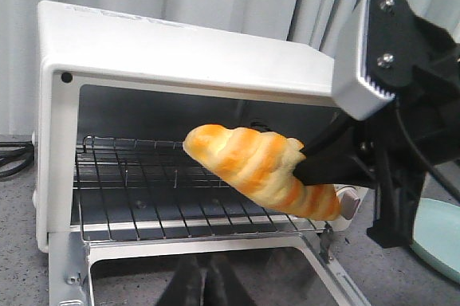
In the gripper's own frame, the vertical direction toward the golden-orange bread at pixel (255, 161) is down.
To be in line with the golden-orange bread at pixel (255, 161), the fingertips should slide 4.2 centimetres to the right.
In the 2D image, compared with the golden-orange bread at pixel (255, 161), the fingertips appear lower.
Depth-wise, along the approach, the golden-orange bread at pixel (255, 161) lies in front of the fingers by 19.0 centimetres.
